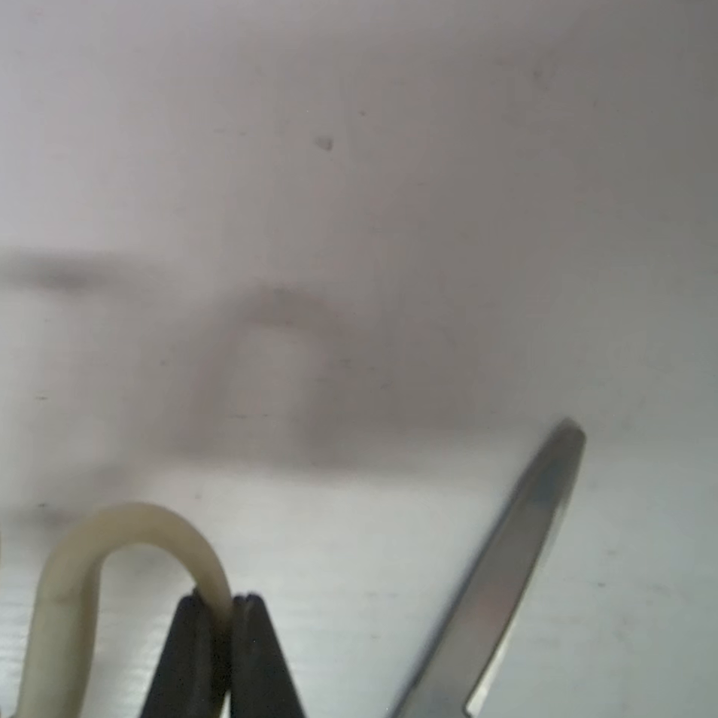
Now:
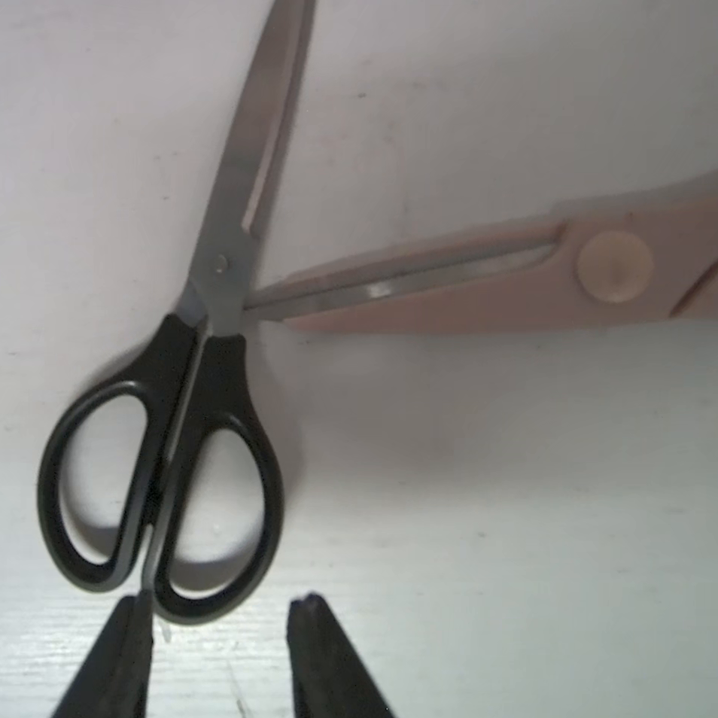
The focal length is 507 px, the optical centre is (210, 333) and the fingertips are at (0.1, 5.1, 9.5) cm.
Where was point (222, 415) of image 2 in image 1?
out of view
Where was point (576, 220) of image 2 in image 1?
out of view
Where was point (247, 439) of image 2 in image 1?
out of view
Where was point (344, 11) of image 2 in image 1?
[598, 495]
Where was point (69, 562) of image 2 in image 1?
out of view
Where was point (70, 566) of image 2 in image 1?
out of view
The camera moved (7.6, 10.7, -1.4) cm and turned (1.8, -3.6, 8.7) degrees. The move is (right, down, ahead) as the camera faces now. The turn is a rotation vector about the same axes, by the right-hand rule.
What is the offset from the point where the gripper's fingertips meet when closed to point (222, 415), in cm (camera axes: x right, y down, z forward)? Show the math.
Same point in image 1: out of view, so can't triangulate
Depth ≈ 13.3 cm
Right of the camera ≈ 0.3 cm
Down from the camera ≈ 2.0 cm
From the fingertips = (right, down, depth) - fingertips = (0.3, 2.0, 13.3) - (0.1, 5.1, 9.5) = (0.2, -3.1, 3.8) cm
Between the fingers? no
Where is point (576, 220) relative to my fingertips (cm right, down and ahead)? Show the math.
Same point in image 1: out of view, so can't triangulate
Depth ≈ 12.6 cm
Right of the camera ≈ 9.1 cm
Down from the camera ≈ -2.6 cm
From the fingertips = (right, down, depth) - fingertips = (9.1, -2.6, 12.6) - (0.1, 5.1, 9.5) = (9.0, -7.7, 3.1) cm
Between the fingers? no
